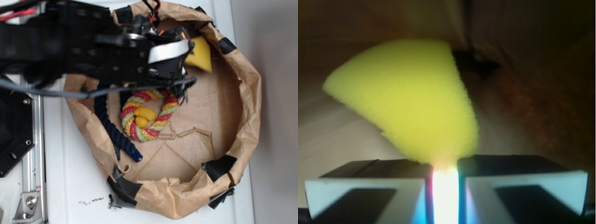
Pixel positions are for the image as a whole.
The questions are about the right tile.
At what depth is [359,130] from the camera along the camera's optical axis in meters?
0.103

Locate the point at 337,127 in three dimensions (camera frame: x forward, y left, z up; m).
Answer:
(0.101, 0.070, -0.009)

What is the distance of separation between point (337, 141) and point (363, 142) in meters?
0.018

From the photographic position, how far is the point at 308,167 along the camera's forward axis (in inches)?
3.62

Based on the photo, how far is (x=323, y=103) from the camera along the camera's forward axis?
0.319 ft

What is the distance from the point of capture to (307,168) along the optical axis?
3.60 inches

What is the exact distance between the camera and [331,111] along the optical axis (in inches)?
3.94

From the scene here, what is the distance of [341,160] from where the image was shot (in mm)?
97

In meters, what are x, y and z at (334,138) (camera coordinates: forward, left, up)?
(0.100, 0.070, -0.016)

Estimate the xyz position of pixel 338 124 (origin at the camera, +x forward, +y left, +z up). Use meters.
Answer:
(0.101, 0.069, -0.007)

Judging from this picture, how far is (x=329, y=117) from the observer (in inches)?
3.94

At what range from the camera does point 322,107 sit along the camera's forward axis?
0.098m

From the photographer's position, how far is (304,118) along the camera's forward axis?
0.094 metres
